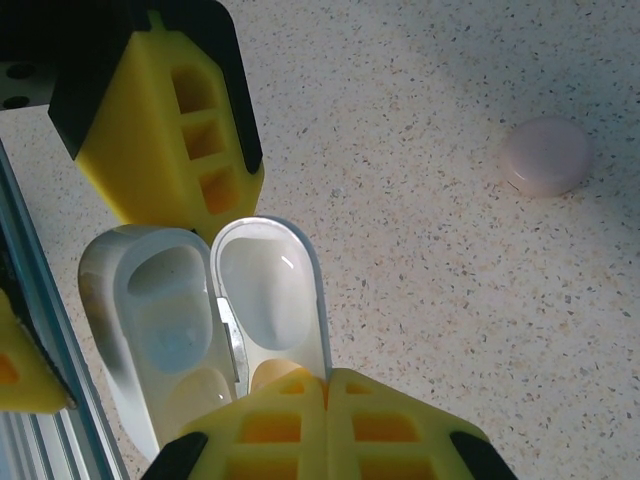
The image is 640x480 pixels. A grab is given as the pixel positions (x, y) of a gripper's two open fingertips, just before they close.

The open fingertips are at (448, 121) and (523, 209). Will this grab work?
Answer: No

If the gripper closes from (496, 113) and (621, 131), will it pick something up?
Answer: No

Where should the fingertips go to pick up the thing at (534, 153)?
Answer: [[484, 153], [609, 173]]

